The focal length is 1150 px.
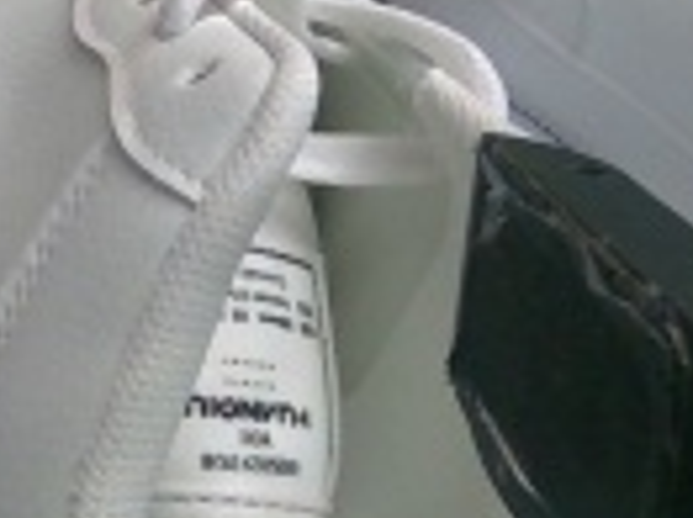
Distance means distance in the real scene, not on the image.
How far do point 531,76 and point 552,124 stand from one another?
1.7 centimetres

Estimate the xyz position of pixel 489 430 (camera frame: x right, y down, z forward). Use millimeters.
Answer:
(13, 16, 113)

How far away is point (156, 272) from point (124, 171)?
15 mm

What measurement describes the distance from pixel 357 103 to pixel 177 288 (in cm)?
7.6

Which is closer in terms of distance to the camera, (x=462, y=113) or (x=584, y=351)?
(x=584, y=351)

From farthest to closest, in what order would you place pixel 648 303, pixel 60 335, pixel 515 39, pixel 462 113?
pixel 515 39 → pixel 462 113 → pixel 60 335 → pixel 648 303

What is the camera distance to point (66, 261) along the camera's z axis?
128mm

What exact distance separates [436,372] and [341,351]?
0.023 meters

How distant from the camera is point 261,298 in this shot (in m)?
0.182

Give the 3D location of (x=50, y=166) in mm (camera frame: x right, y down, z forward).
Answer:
(-38, -12, 142)

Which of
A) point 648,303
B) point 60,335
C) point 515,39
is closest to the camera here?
point 648,303

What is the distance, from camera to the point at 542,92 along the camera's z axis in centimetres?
38.2

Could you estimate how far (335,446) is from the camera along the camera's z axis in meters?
0.186

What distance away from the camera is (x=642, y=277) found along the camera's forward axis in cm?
8.9

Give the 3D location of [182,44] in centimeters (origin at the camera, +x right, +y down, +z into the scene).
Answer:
(-2.1, -2.7, 14.5)

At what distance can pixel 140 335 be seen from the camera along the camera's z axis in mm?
122

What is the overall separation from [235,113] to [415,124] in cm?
5.6

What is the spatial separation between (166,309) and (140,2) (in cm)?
5.9

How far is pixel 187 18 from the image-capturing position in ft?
0.486

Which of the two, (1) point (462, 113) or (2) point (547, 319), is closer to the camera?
(2) point (547, 319)

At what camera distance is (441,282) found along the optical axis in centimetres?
18.6

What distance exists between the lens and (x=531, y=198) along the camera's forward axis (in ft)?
0.338

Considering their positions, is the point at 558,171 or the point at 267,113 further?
the point at 267,113
